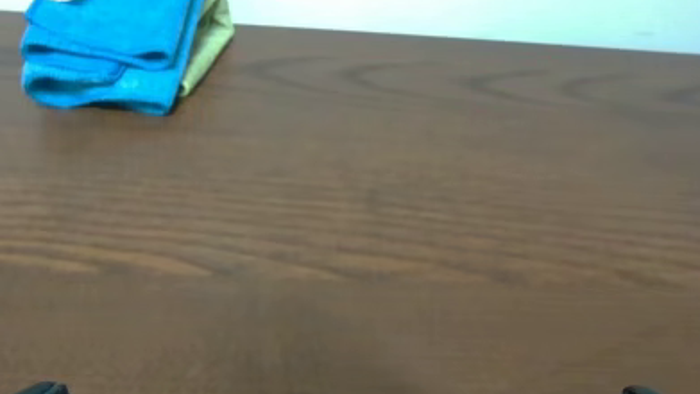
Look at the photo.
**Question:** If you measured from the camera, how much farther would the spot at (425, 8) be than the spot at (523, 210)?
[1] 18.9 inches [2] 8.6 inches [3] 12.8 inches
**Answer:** 2

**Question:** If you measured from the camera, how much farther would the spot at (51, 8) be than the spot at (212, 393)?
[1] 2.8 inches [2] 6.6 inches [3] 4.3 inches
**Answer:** 2

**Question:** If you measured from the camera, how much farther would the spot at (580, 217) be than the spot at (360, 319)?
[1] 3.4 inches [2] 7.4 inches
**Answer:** 1

